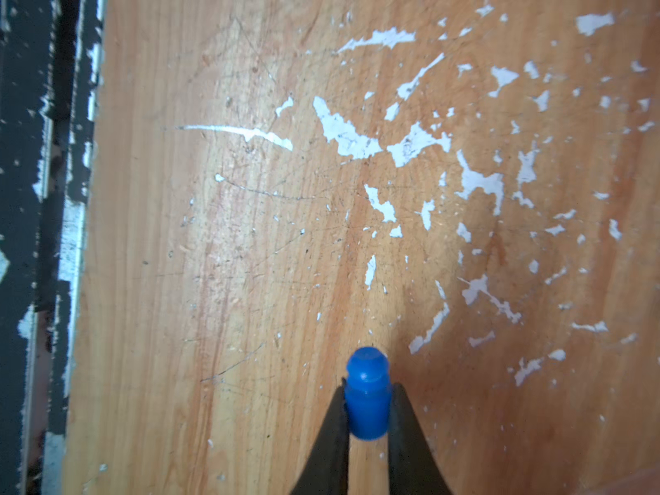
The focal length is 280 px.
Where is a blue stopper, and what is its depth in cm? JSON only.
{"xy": [368, 387], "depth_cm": 8.3}
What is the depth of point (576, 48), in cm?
14.3
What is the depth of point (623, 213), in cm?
15.4
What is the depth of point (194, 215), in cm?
13.5
